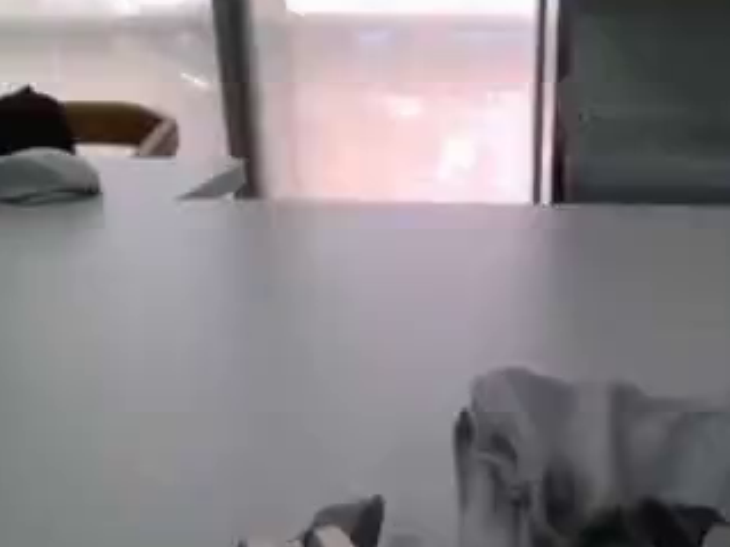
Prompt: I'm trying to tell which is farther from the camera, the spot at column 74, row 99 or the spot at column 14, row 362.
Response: The spot at column 74, row 99.

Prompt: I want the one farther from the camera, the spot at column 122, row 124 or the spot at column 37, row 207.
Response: The spot at column 122, row 124.

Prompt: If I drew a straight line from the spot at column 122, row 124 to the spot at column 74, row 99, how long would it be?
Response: About 27 centimeters.

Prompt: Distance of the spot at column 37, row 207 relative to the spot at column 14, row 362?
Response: About 34 centimeters.

